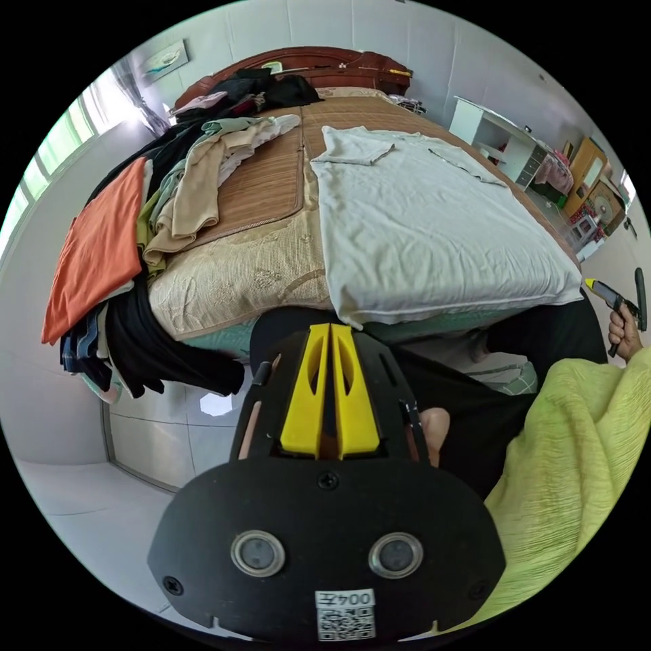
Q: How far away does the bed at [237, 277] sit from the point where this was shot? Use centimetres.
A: 20.7 cm.
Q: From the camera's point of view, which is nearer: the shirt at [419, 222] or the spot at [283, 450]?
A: The spot at [283, 450].
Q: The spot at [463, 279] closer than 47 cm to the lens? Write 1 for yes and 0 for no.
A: 1
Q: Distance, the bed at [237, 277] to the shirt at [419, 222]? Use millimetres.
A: 263 mm.
